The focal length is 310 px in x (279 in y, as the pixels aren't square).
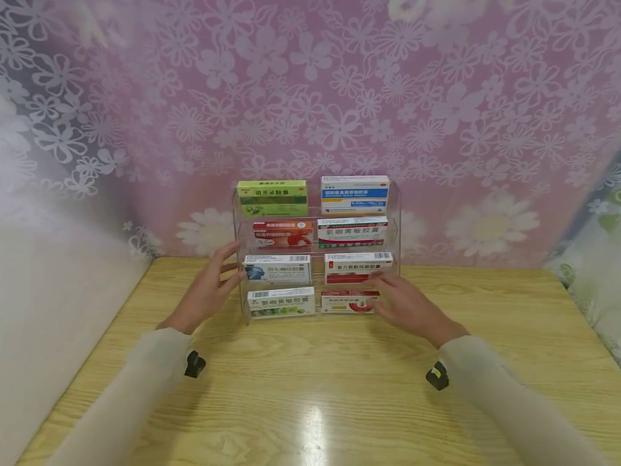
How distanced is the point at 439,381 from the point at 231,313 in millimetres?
427

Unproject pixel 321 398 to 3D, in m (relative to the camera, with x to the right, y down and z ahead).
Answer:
(0.019, 0.314, 0.532)

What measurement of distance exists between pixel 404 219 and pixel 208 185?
1.369 feet

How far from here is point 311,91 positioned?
48.7 cm

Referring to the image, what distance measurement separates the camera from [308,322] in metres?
0.648

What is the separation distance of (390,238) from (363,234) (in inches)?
2.94

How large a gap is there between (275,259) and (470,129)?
0.424 meters

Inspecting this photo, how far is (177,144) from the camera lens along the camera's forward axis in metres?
0.545

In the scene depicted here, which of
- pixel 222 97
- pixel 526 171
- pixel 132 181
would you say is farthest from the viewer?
pixel 132 181

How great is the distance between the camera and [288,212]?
0.598 metres

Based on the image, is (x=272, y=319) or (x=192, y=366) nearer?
(x=192, y=366)

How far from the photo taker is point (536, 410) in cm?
36.1

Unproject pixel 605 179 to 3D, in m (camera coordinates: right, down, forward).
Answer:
(0.555, -0.111, 0.558)

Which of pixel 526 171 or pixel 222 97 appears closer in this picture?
pixel 222 97

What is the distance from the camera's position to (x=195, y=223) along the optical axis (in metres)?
0.733

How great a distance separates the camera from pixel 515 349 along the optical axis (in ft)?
1.911

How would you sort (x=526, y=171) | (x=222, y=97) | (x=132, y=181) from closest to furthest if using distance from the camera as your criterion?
(x=222, y=97), (x=526, y=171), (x=132, y=181)

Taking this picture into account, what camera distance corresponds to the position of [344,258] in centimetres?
58.8

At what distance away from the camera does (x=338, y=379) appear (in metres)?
0.555

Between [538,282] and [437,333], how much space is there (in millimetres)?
419

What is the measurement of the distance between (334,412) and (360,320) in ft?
0.628

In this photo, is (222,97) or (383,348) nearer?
(222,97)

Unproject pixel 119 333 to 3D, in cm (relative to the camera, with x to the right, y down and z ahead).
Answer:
(-38.1, 22.3, 64.1)
